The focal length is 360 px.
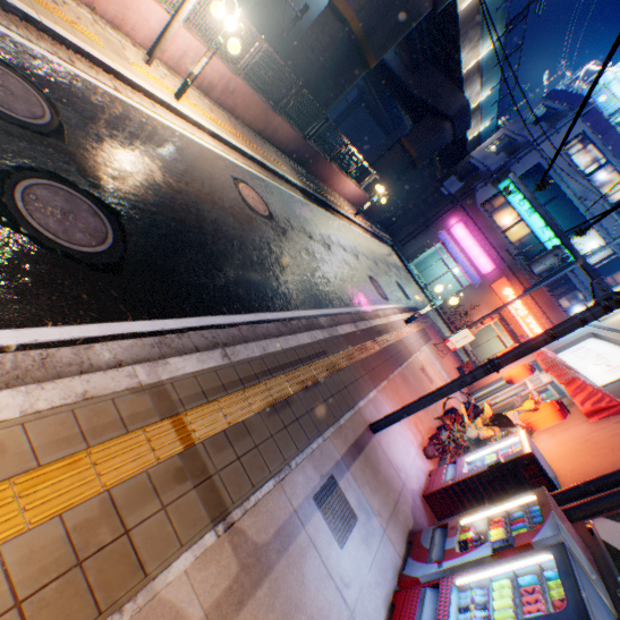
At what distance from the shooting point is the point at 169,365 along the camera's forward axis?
376 centimetres

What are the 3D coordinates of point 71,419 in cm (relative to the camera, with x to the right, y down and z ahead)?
(-182, 84, 268)

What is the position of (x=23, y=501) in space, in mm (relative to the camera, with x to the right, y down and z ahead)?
(-1793, 1198, 2163)

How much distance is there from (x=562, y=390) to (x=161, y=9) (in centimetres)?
1446

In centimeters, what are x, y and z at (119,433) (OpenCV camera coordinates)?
(-158, 102, 291)

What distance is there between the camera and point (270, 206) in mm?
10629

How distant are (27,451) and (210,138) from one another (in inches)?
370

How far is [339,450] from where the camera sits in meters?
5.40

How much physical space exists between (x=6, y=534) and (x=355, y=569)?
3.59 metres

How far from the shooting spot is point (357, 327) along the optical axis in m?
9.72

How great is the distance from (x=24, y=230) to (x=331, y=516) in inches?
183

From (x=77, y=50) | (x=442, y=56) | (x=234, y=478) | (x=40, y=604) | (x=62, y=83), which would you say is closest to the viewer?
(x=40, y=604)

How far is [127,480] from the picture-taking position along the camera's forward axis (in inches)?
108

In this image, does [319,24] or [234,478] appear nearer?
[234,478]

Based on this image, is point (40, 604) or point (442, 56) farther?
point (442, 56)

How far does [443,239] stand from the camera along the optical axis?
2937 cm

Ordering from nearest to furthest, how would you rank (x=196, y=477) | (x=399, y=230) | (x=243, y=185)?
1. (x=196, y=477)
2. (x=243, y=185)
3. (x=399, y=230)

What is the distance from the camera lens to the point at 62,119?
206 inches

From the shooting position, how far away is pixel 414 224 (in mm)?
30865

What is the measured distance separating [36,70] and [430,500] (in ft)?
31.2

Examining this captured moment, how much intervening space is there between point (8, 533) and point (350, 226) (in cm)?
1957

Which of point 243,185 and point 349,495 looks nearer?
point 349,495

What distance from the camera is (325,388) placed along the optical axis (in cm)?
624
